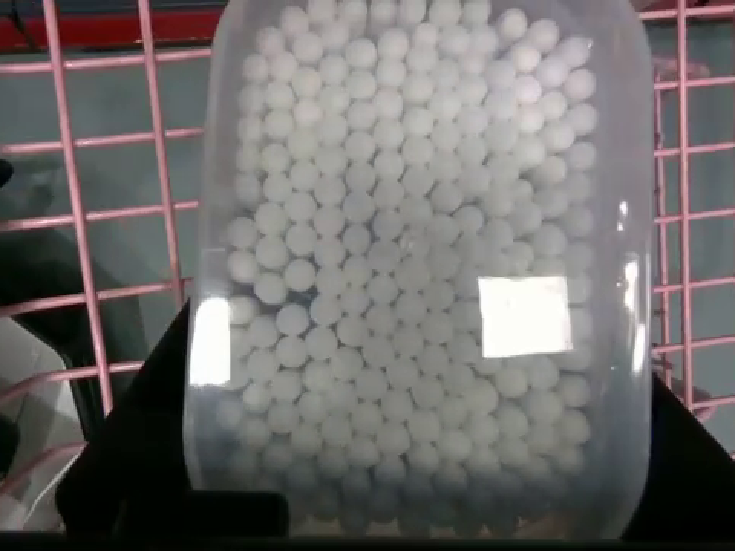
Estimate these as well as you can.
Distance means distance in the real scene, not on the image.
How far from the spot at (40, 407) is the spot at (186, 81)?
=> 489 mm
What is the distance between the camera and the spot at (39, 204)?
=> 681 mm
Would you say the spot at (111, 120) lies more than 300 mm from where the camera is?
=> Yes
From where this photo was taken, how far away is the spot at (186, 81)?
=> 731 mm
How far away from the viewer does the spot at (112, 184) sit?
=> 694 mm
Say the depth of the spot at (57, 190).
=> 690 mm
